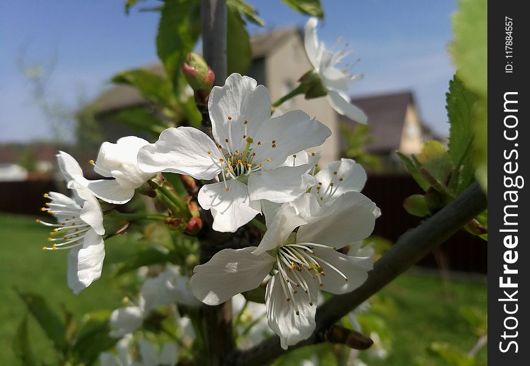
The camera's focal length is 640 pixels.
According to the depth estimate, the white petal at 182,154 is 0.12 m from the camera.
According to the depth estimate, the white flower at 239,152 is 0.13 m from the camera.
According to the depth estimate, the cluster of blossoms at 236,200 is 0.12 m from the camera.
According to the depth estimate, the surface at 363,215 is 0.11 m from the camera.
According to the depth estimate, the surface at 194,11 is 0.16 m from the camera.
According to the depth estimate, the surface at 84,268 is 0.12 m from the camera.
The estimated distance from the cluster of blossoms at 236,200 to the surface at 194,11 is 0.07 m.
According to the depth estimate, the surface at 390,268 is 0.12 m from the camera.
